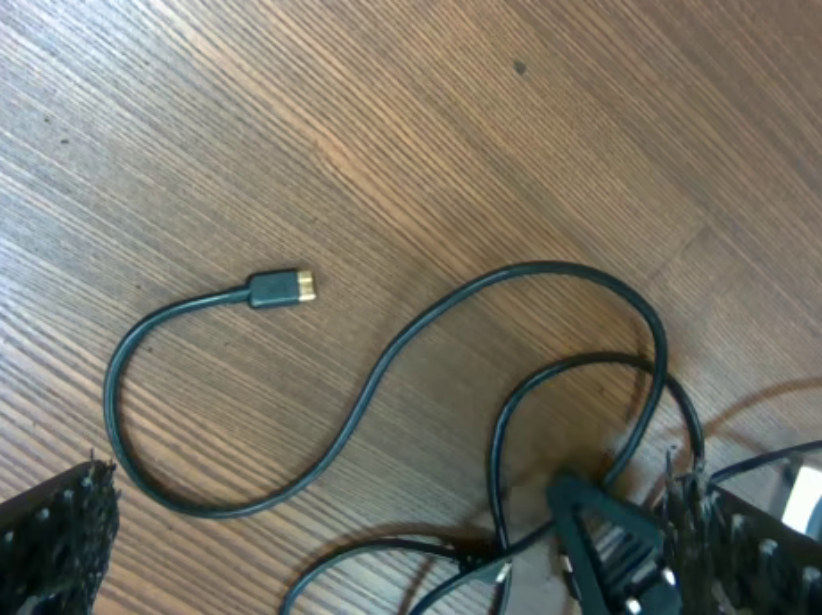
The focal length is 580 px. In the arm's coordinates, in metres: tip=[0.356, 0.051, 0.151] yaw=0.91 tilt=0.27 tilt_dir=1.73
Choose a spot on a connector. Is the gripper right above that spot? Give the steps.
Connector: pixel (277, 287)
Spot straight below the gripper: (327, 276)
Error right in the image ≈ -0.022 m
Error up in the image ≈ -0.003 m
Image right, in the arm's axes = (cos(yaw), sin(yaw)) = (cos(0.91), sin(0.91)) = (0.614, 0.790)
Image up, in the arm's axes = (-sin(yaw), cos(yaw)) = (-0.790, 0.614)
Move = error right × image right + error up × image up = -0.022 × (0.614, 0.790) + (-0.003) × (-0.790, 0.614) = (-0.011, -0.019) m
Target = tip + move = (0.356, 0.051) + (-0.011, -0.019) = (0.345, 0.032) m
Distance to move = √((-0.011)² + (-0.019)²) = 0.022 m
Lined up (within 0.02 m)? 0.022 ≥ 0.02, so no
